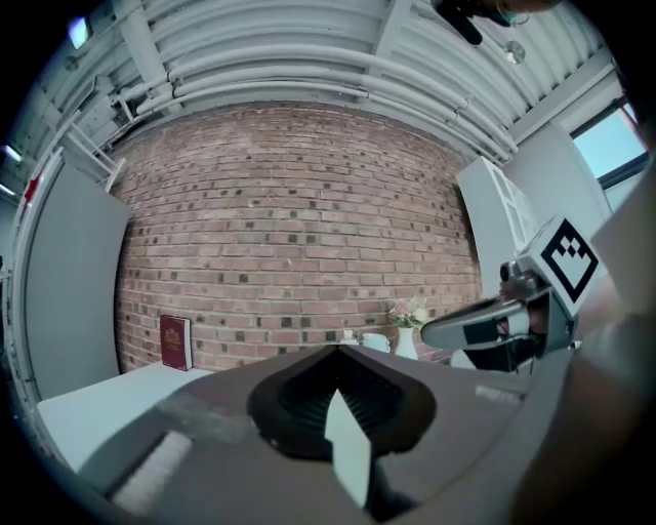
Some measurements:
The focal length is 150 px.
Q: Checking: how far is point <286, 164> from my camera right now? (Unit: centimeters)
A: 71.4 centimeters
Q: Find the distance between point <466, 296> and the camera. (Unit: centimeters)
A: 76.1 centimeters
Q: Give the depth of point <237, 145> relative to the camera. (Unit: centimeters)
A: 69.4 centimeters
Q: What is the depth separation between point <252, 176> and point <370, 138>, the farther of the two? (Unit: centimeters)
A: 19.0 centimeters
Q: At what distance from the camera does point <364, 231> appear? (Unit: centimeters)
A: 71.1 centimeters
